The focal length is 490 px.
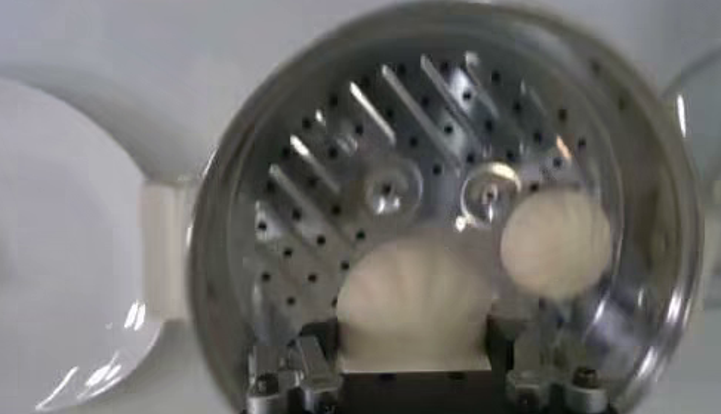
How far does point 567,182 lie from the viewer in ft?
1.119

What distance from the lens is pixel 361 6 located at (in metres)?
0.449

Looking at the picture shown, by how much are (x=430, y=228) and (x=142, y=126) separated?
0.286 meters

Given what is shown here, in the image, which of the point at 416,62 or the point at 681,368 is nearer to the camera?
the point at 416,62

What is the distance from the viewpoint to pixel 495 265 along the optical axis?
35.2 centimetres

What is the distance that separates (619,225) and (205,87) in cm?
36.8

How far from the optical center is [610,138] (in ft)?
1.079

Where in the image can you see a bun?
(413, 299)

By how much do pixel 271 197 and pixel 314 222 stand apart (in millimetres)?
33

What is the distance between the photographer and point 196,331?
27.2cm

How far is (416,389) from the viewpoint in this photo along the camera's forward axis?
0.158 metres

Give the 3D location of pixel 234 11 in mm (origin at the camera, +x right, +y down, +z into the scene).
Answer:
(-109, -172, 443)

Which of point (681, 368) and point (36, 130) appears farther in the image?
point (681, 368)

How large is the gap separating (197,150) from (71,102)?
0.366 ft

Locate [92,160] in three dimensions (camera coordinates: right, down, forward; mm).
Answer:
(-237, -41, 452)

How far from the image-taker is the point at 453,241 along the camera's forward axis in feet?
1.138

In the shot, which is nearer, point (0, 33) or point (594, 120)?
point (594, 120)

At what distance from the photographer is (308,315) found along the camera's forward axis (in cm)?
35.6
